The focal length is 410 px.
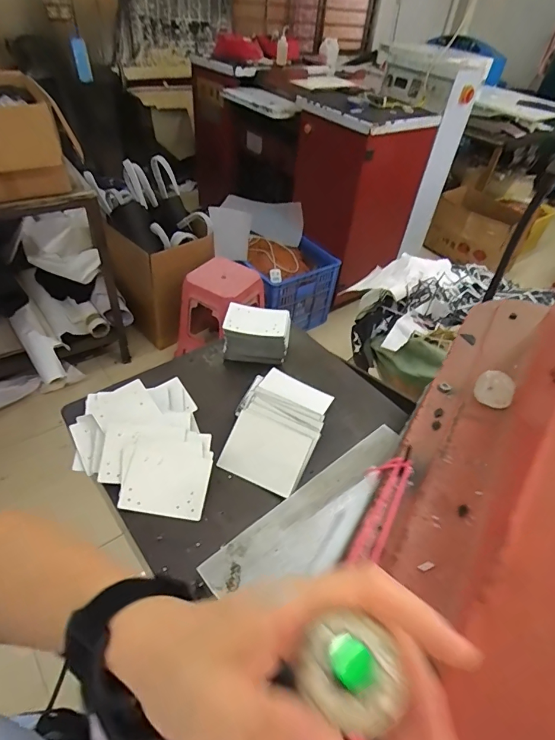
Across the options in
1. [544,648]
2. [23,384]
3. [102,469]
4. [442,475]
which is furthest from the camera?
[23,384]

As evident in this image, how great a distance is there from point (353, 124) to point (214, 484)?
1.840 meters

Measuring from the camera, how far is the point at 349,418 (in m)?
0.628

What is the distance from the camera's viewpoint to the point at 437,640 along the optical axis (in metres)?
0.168

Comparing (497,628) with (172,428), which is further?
(172,428)

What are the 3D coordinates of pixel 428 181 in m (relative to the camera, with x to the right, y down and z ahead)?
(0.815, -1.020, 2.241)

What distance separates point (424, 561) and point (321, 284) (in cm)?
193.2

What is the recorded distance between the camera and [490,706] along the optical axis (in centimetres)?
22.8

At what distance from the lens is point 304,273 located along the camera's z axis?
208.8 cm

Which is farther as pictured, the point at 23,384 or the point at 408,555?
the point at 23,384

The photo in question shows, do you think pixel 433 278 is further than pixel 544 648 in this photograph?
Yes

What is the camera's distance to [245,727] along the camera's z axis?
0.476ft

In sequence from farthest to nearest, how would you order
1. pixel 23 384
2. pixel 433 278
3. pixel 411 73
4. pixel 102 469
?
pixel 411 73 → pixel 23 384 → pixel 433 278 → pixel 102 469

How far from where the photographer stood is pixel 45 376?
5.785ft

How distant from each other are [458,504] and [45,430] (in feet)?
5.940

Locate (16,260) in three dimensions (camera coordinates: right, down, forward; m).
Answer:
(-1.268, -0.531, 2.014)

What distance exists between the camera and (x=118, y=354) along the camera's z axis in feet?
6.443

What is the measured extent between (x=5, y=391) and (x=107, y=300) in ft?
1.810

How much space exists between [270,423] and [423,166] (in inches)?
81.76

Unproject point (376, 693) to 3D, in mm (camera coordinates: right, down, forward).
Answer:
(37, 122, 157)

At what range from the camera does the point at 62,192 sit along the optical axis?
1.357m

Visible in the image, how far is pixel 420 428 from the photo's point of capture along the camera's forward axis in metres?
0.488

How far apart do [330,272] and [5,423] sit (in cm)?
165.1
